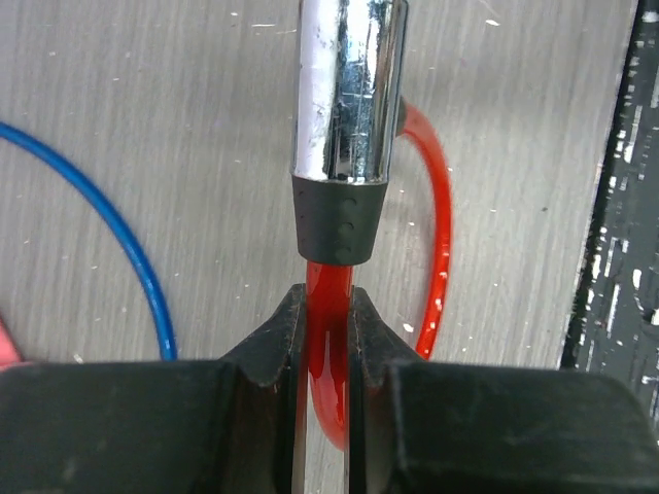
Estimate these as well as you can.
what is distance of point x=614, y=92 to the camera
Report lengths in cm. Round it. Number only.
Answer: 29
How far back from the lens is point x=91, y=135? Report lengths in cm. Round it. Number only.
Answer: 32
At what distance from the camera does point x=261, y=142 appear? Report lengths in cm. Round it. Number only.
Answer: 31
How far does the camera sit from point x=176, y=272? Report lengths in cm. Round it. Number only.
Answer: 32
What's the z-distance of point x=475, y=58 from the camera? Report lengths in cm. Round it. Number only.
Answer: 30
